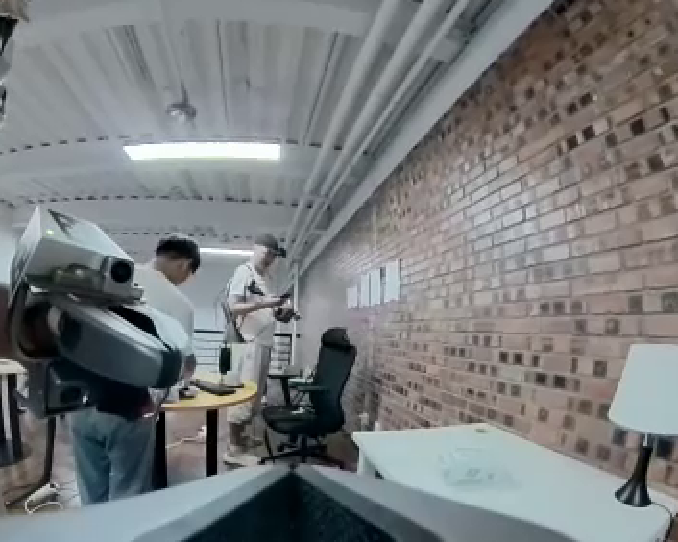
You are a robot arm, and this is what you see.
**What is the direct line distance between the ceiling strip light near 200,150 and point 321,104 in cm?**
106 cm

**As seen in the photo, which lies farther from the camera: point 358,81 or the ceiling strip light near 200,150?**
the ceiling strip light near 200,150

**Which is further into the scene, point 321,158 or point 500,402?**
point 321,158

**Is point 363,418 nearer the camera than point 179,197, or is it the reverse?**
point 363,418

